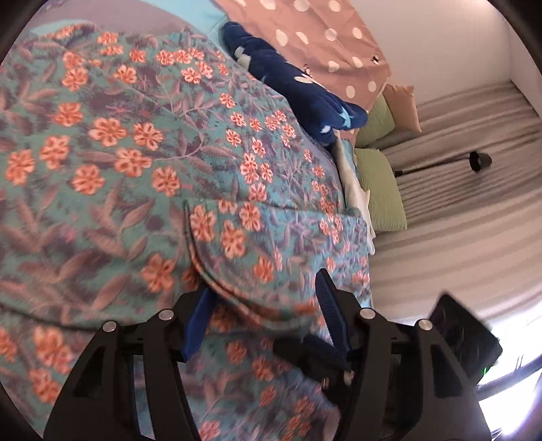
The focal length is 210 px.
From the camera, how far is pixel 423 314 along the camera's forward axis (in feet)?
3.08

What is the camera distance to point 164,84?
0.388 ft

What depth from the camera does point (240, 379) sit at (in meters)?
0.11

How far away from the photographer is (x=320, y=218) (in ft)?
0.80

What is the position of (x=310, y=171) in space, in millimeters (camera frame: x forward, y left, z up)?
(263, -54, 64)

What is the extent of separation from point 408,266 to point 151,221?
1388 mm

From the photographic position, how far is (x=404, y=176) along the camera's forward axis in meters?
1.19

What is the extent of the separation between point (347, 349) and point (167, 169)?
5.08 inches

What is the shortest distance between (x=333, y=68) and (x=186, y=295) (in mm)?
998

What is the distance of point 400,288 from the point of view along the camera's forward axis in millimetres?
1078

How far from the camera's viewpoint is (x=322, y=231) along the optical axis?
242 millimetres

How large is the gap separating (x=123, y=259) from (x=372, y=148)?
1619 millimetres

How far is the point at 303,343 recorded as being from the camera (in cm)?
10.8

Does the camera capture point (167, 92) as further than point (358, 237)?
No

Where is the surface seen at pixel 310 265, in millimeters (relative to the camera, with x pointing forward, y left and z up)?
(201, -41, -44)

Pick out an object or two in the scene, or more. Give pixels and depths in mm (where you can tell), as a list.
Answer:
- dusty-pink polka-dot sheet [322,37]
- beige pillow [402,105]: 989 mm

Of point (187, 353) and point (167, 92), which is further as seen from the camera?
point (167, 92)

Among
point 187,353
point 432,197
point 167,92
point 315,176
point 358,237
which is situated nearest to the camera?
point 187,353
